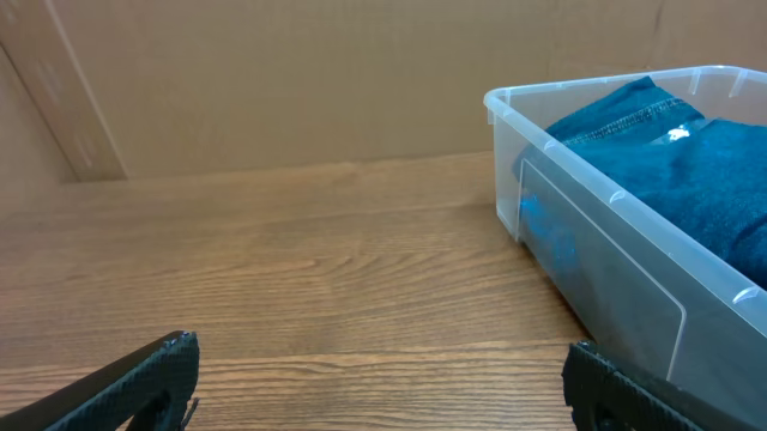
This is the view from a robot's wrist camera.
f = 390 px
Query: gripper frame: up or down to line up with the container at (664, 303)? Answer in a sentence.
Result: In the gripper frame, the vertical direction toward the container at (664, 303) is down.
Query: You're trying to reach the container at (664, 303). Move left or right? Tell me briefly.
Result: Should be right.
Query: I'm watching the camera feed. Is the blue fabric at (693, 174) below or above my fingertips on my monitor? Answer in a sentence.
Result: In the picture, the blue fabric at (693, 174) is above the fingertips.
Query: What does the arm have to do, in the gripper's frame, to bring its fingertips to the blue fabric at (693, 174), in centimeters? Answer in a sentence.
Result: The gripper should go 22.4cm to the right, 2.3cm down and 19.5cm forward.
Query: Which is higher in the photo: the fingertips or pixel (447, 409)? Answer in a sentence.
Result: In the photo, the fingertips appear higher than pixel (447, 409).
